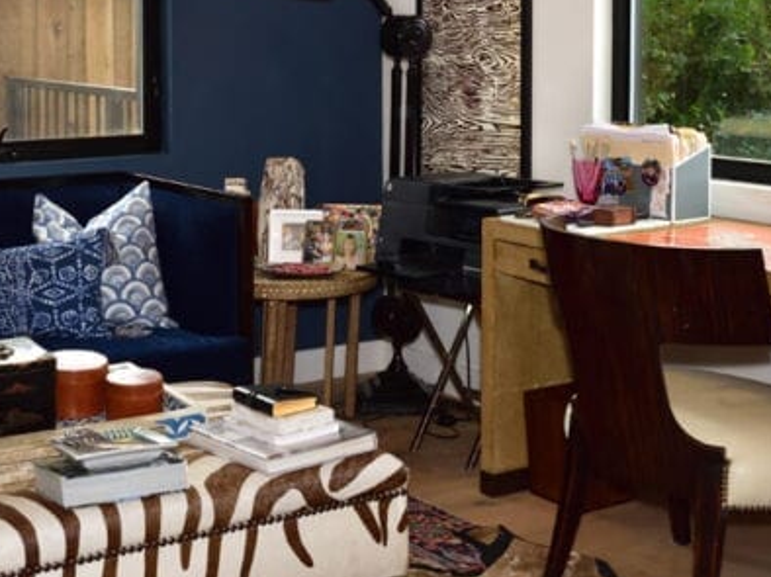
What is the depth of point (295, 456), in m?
2.611
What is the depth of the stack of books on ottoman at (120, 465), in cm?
240.4
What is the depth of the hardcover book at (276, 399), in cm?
267.2
